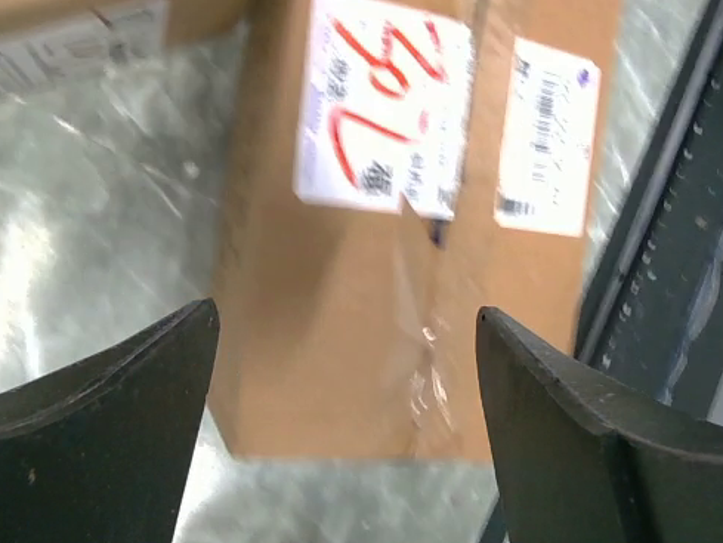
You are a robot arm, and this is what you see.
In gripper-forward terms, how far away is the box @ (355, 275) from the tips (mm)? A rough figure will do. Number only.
49
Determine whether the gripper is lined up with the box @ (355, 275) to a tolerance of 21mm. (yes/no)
no
